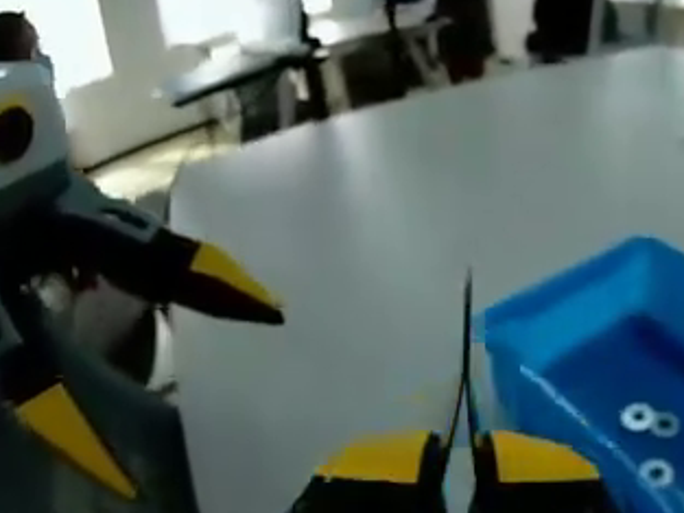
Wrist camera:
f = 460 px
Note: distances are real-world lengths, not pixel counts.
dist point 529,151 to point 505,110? Estimated: 169 mm.
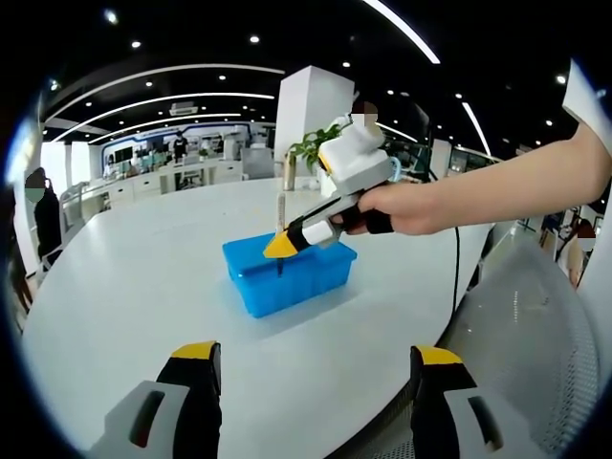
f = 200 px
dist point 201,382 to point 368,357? Estimated: 182 mm.
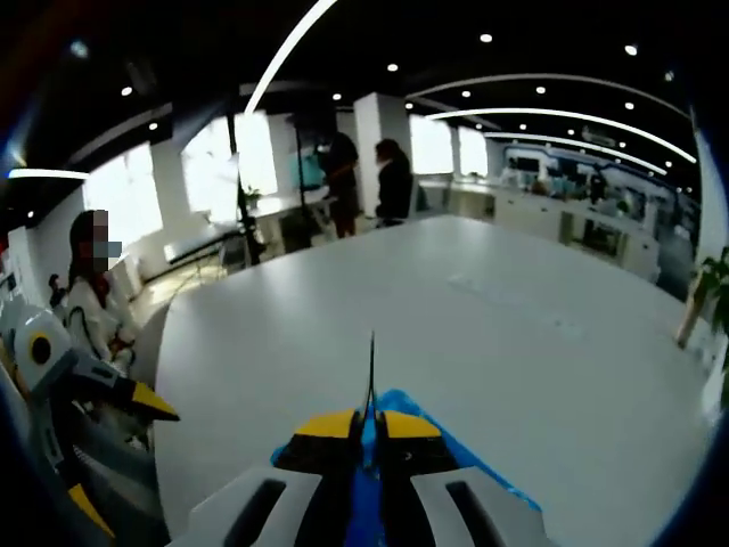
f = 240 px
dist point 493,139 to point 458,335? Estimated: 6448 mm.
